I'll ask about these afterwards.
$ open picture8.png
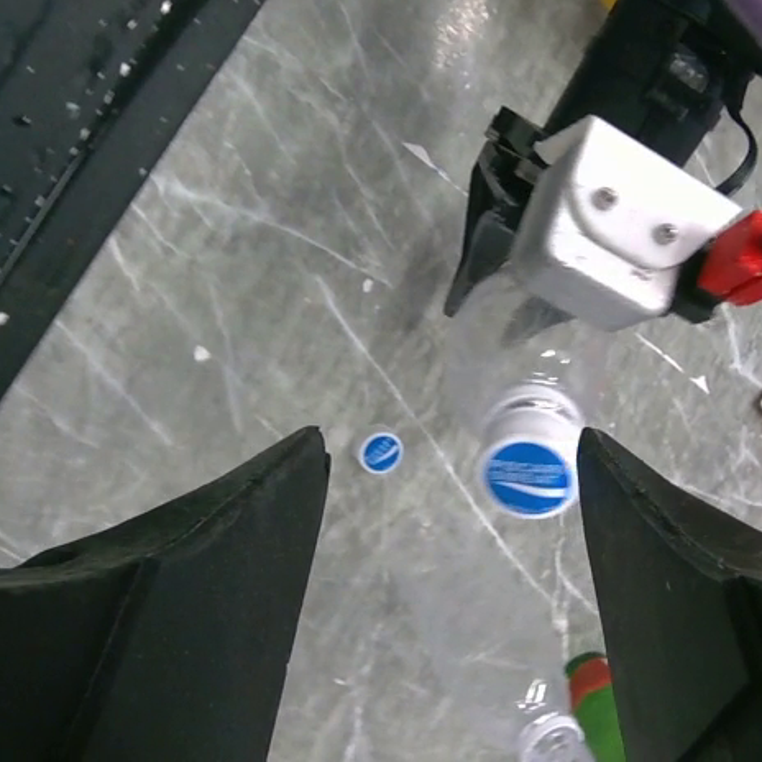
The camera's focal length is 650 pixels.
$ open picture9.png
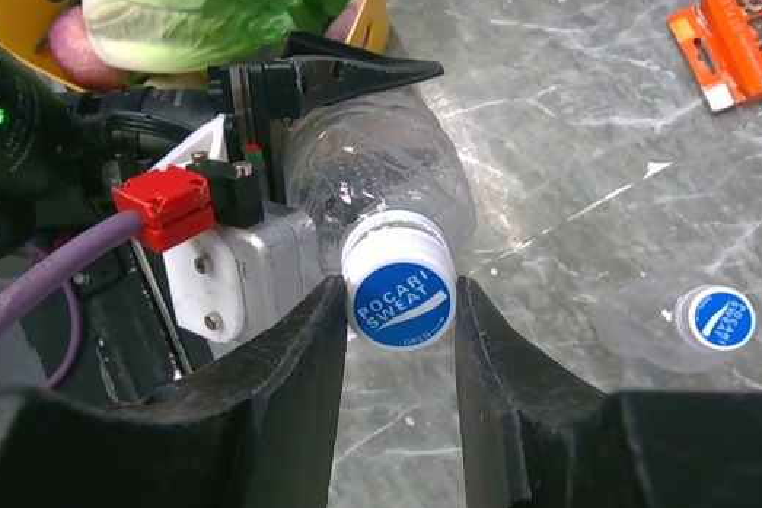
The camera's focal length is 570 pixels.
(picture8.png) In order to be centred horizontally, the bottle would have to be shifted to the left.
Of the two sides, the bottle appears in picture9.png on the right.
